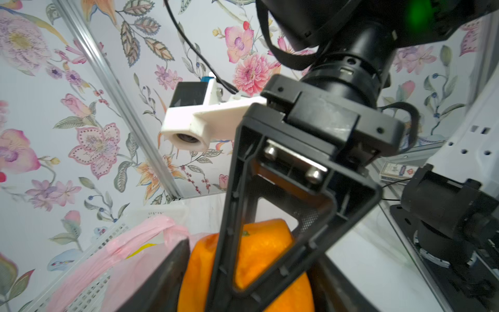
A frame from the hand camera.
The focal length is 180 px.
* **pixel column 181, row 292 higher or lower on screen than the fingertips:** lower
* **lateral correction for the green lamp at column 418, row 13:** right: 102 millimeters
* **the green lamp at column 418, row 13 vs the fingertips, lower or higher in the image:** higher
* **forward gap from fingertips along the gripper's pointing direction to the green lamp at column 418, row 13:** 65 millimeters
